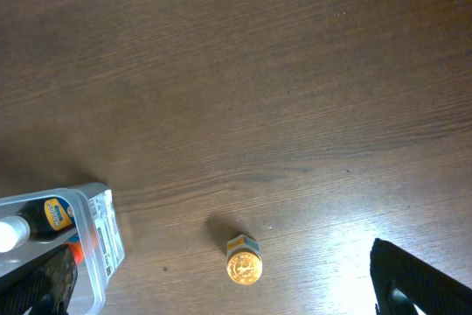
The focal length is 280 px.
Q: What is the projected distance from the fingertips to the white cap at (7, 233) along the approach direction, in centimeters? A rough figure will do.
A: 13 cm.
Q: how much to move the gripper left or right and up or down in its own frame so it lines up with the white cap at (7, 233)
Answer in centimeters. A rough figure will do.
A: 19 cm to the left; 10 cm down.
